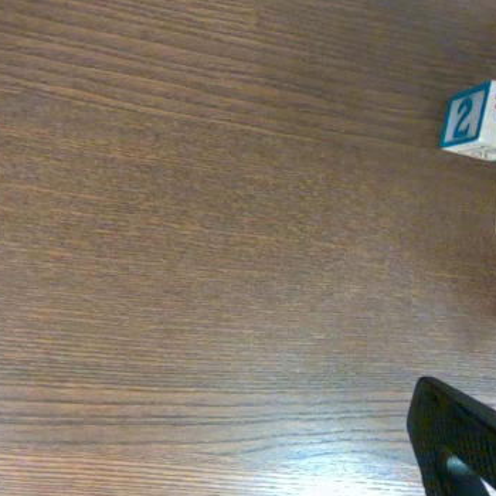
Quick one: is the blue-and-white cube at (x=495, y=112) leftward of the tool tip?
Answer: Nope.
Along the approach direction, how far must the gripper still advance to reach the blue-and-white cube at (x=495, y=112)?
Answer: That'd be 154 mm.
